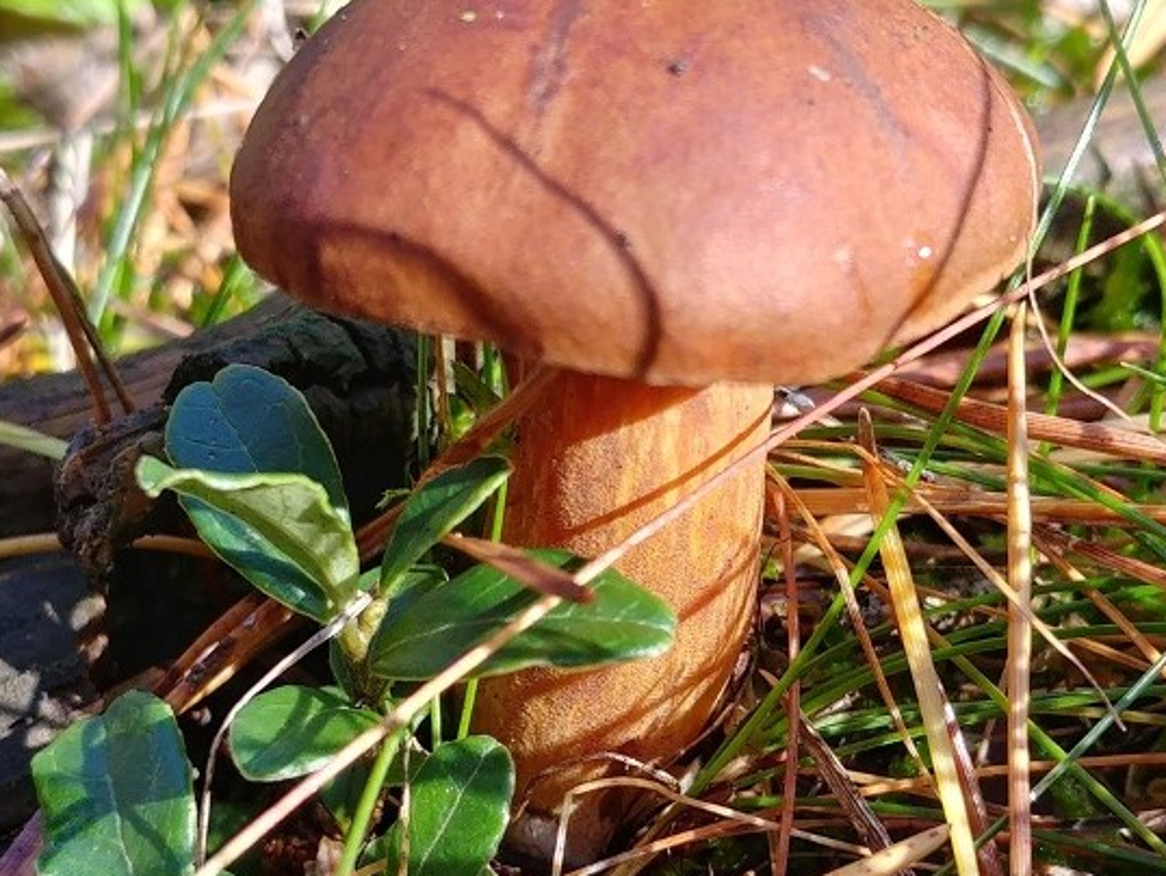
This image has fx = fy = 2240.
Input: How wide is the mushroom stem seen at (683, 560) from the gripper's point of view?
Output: 2.1 centimetres wide.
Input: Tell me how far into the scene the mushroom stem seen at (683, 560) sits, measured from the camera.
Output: I'd say 19.3 centimetres.
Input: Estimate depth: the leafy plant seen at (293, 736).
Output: Roughly 17.5 centimetres from the viewpoint.
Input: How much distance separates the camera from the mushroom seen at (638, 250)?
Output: It's roughly 15.6 centimetres from the lens.
